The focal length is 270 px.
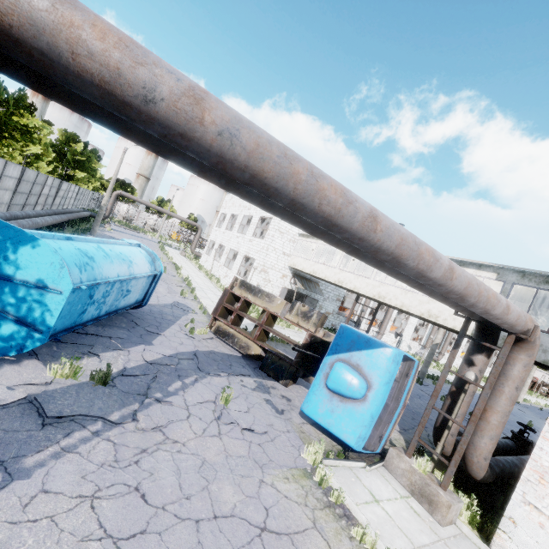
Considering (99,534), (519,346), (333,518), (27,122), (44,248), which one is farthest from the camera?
(27,122)

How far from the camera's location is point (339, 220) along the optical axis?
335 cm

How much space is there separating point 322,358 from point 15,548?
27.5ft

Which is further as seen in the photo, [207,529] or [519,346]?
[519,346]

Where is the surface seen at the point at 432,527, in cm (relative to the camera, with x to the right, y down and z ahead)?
(359, 573, 623)

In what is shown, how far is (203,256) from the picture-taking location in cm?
3856

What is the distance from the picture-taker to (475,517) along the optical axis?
6766mm

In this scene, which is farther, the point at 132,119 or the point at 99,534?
the point at 99,534

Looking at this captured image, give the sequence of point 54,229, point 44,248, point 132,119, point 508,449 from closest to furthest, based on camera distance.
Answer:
point 132,119 < point 44,248 < point 508,449 < point 54,229

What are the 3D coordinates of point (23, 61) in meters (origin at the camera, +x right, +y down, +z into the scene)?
(-1.84, -1.56, 2.01)

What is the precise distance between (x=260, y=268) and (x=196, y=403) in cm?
1684

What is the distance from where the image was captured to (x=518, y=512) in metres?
5.98

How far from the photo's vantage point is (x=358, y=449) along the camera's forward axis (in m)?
7.07

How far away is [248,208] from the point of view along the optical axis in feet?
98.5

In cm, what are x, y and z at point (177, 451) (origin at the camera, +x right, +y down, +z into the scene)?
(-192, 349, 540)

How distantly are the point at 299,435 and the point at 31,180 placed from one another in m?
26.4

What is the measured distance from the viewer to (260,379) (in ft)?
33.3

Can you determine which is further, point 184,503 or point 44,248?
point 44,248

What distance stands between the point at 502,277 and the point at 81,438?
14273 mm

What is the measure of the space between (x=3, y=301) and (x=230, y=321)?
7.49m

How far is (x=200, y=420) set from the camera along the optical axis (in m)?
6.57

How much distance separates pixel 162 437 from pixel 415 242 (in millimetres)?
5992

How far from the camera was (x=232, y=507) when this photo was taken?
4.71 meters
